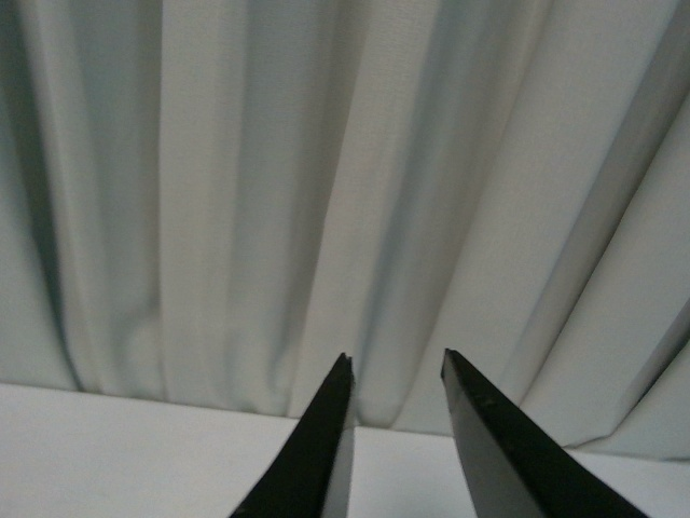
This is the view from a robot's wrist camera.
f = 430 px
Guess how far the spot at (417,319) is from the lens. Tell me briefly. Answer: The scene depth at the spot at (417,319) is 42.3 cm.
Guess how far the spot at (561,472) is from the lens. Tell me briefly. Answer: The scene depth at the spot at (561,472) is 6.4 cm.
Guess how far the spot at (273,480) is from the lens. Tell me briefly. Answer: The scene depth at the spot at (273,480) is 6.3 cm.
